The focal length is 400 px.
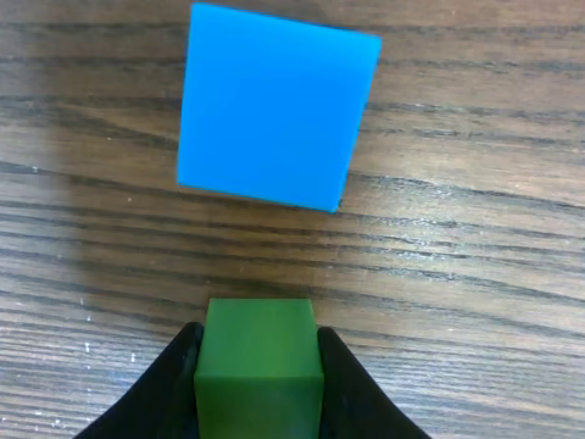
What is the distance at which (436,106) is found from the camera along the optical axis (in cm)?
8.5

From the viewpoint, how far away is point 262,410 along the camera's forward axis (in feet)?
0.255

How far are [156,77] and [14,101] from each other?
3.2cm

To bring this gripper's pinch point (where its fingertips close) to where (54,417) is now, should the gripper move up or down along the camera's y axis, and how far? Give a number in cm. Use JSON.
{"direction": "down", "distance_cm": 3.0}

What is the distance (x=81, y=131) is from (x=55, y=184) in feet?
0.050

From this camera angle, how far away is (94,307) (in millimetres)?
102

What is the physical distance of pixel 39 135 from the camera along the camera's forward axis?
84mm

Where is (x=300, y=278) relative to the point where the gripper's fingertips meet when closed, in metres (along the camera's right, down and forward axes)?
(0.010, -0.017, 0.002)

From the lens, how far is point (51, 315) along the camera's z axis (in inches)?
4.04

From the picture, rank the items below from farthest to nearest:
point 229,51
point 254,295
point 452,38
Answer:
1. point 254,295
2. point 452,38
3. point 229,51

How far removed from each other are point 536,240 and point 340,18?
2.67 inches

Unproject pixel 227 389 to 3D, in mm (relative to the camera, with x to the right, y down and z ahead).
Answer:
(-13, 33, 75)

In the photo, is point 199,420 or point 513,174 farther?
point 513,174

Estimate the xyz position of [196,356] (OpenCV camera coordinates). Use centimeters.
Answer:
(-2.0, 2.8, 7.9)

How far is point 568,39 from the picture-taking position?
0.081 metres

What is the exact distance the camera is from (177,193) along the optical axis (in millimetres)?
90

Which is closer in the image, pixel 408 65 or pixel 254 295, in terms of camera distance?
pixel 408 65

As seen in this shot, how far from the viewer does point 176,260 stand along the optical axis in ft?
0.319

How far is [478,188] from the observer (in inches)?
3.64

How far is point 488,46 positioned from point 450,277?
52mm

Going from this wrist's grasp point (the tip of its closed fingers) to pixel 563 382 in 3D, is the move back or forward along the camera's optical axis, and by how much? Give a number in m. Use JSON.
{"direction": "forward", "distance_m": 0.017}

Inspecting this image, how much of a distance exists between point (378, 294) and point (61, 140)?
0.274 feet

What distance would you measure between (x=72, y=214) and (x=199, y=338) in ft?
0.141

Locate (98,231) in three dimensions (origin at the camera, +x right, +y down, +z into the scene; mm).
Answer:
(-48, 3, 94)

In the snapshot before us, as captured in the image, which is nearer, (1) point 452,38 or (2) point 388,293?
(1) point 452,38

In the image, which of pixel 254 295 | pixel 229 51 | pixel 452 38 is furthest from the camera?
pixel 254 295

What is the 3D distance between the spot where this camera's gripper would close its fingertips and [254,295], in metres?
0.013
